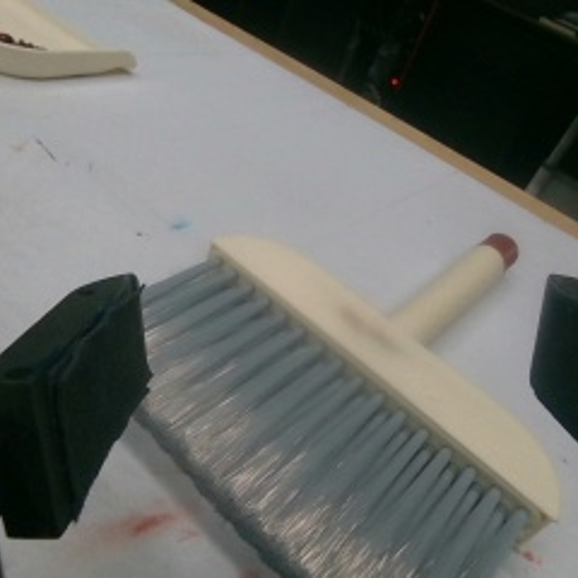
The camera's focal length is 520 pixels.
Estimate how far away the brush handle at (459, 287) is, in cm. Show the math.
Real size ≈ 1.9 cm
Edges: (446, 273), (472, 302)
Size in pixels = √((472 - 446)² + (302 - 273)²) = 39 px
Distance = focal length · real size / size in pixels = 520 · 1.9 / 39 = 25.3 cm
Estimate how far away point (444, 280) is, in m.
0.263
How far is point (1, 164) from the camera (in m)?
0.252
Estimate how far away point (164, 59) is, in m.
0.428
